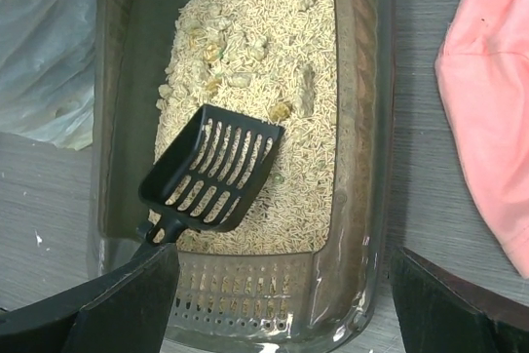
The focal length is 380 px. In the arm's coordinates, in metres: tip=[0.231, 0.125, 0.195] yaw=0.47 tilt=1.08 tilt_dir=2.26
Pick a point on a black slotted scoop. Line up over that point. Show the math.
Black slotted scoop: pixel (207, 178)
Spot straight below the gripper: (344, 259)
Error right in the picture ≈ -0.143 m
Error up in the picture ≈ 0.078 m
Picture right, in the arm's axes = (cos(yaw), sin(yaw)) = (cos(0.47), sin(0.47)) = (0.892, 0.453)
Picture up, in the arm's axes = (-sin(yaw), cos(yaw)) = (-0.453, 0.892)
Move = error right · picture right + error up · picture up = -0.143 · (0.892, 0.453) + 0.078 · (-0.453, 0.892) = (-0.163, 0.005) m
Goal = tip + move = (0.231, 0.125) + (-0.163, 0.005) = (0.068, 0.130) m
Length of the move = √((-0.163)² + 0.005²) = 0.163 m
Lined up already (within 0.02 m)? 0.163 ≥ 0.02, so no
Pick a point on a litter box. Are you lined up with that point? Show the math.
Litter box: pixel (285, 305)
Spot straight below the gripper: (344, 259)
Error right in the picture ≈ -0.044 m
Error up in the picture ≈ -0.029 m
Picture right, in the arm's axes = (cos(yaw), sin(yaw)) = (cos(0.47), sin(0.47)) = (0.892, 0.453)
Picture up, in the arm's axes = (-sin(yaw), cos(yaw)) = (-0.453, 0.892)
Move = error right · picture right + error up · picture up = -0.044 · (0.892, 0.453) + (-0.029) · (-0.453, 0.892) = (-0.026, -0.046) m
Goal = tip + move = (0.231, 0.125) + (-0.026, -0.046) = (0.205, 0.079) m
Length of the move = √((-0.026)² + (-0.046)²) = 0.053 m
Lined up (within 0.02 m)? 0.053 ≥ 0.02, so no
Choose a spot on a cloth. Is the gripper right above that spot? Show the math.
Cloth: pixel (521, 59)
Spot straight below the gripper: (344, 259)
Error right in the picture ≈ 0.116 m
Error up in the picture ≈ 0.138 m
Picture right, in the arm's axes = (cos(yaw), sin(yaw)) = (cos(0.47), sin(0.47)) = (0.892, 0.453)
Picture up, in the arm's axes = (-sin(yaw), cos(yaw)) = (-0.453, 0.892)
Move = error right · picture right + error up · picture up = 0.116 · (0.892, 0.453) + 0.138 · (-0.453, 0.892) = (0.041, 0.176) m
Goal = tip + move = (0.231, 0.125) + (0.041, 0.176) = (0.272, 0.301) m
Length of the move = √(0.041² + 0.176²) = 0.181 m
Lined up (within 0.02 m)? 0.181 ≥ 0.02, so no
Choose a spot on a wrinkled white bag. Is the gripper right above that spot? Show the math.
Wrinkled white bag: pixel (38, 13)
Spot straight below the gripper: (344, 259)
Error right in the picture ≈ -0.231 m
Error up in the picture ≈ 0.199 m
Picture right, in the arm's axes = (cos(yaw), sin(yaw)) = (cos(0.47), sin(0.47)) = (0.892, 0.453)
Picture up, in the arm's axes = (-sin(yaw), cos(yaw)) = (-0.453, 0.892)
Move = error right · picture right + error up · picture up = -0.231 · (0.892, 0.453) + 0.199 · (-0.453, 0.892) = (-0.296, 0.073) m
Goal = tip + move = (0.231, 0.125) + (-0.296, 0.073) = (-0.065, 0.198) m
Length of the move = √((-0.296)² + 0.073²) = 0.305 m
Lined up (within 0.02 m)? 0.305 ≥ 0.02, so no
